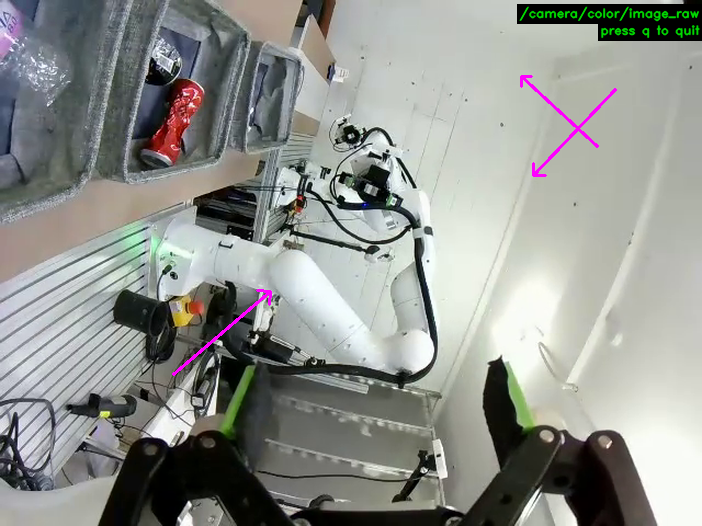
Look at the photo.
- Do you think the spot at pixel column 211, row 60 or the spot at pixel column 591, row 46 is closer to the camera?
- The spot at pixel column 211, row 60 is in front.
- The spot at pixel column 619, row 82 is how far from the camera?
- Estimated at 2.1m.
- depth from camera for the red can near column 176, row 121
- Around 0.5m.
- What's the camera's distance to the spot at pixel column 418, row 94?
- Roughly 3.2m.
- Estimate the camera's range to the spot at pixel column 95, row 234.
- The depth is 0.4m.
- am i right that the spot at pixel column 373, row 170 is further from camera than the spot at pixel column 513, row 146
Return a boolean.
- false
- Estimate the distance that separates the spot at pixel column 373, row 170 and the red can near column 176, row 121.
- roughly 0.5m
